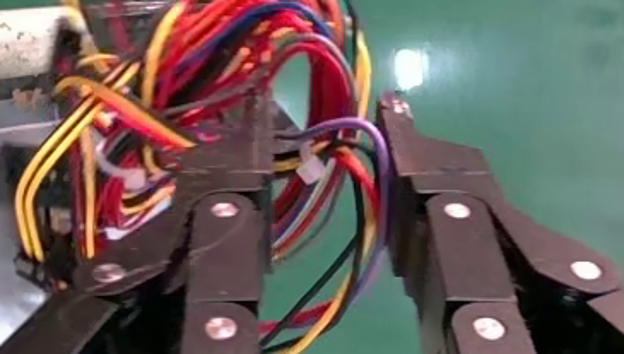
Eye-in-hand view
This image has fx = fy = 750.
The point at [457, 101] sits 2.41 m from the camera.
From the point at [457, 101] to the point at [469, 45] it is 0.20 m.
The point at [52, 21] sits 0.29 m from the camera.
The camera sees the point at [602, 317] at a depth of 0.09 m.
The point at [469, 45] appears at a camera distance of 2.44 m.
